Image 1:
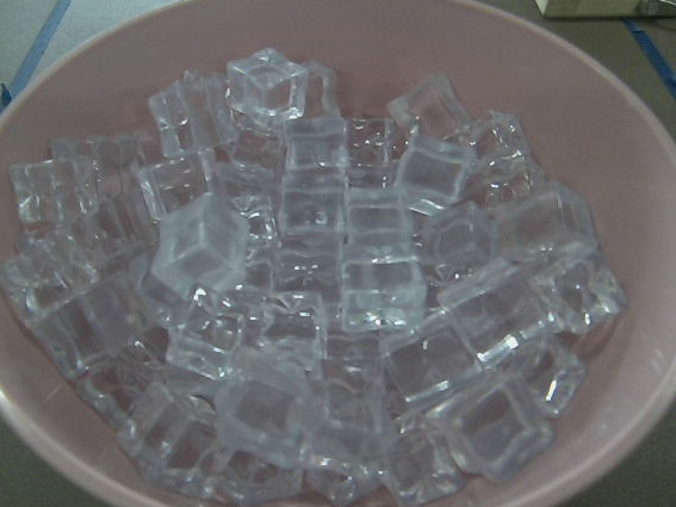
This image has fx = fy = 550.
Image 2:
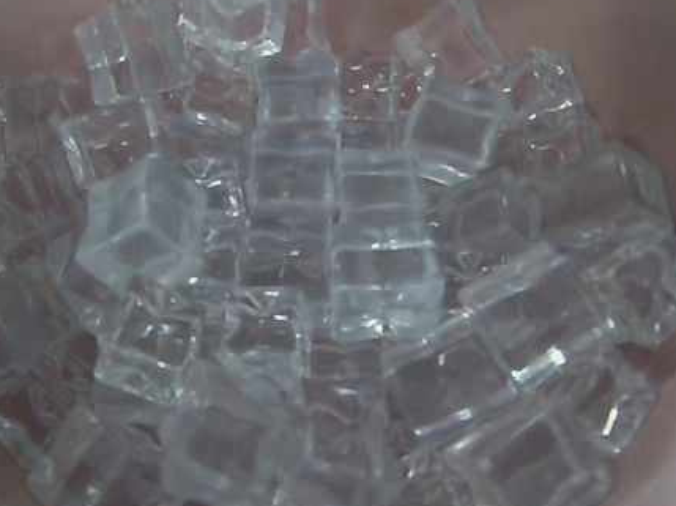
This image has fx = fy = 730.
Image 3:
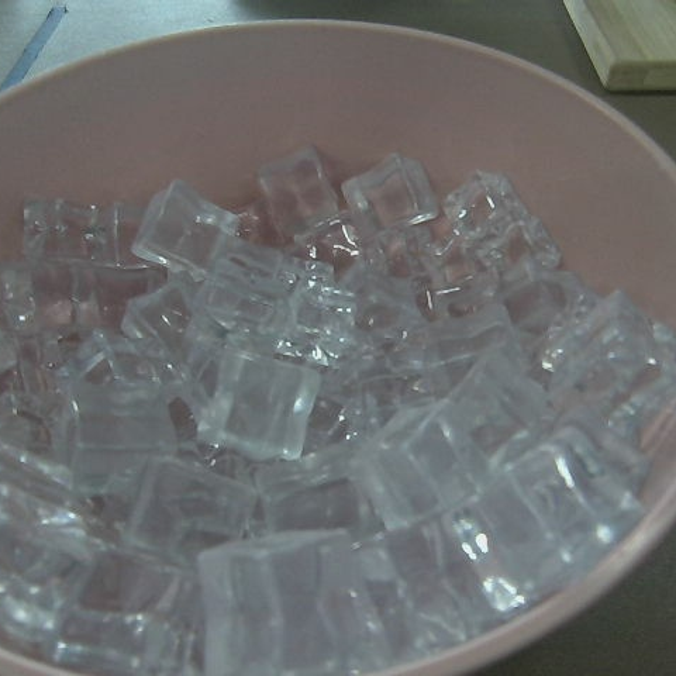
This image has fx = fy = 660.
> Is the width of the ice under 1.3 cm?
no
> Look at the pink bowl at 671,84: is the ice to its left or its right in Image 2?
left
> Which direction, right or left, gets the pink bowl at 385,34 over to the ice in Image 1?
left
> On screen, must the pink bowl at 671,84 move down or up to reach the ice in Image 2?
down
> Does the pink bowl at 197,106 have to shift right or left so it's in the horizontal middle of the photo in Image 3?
right
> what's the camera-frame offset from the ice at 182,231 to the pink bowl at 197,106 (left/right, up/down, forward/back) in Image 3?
right: 0.2 cm; up: 4.3 cm; forward: 1.1 cm
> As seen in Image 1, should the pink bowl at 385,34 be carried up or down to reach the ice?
down
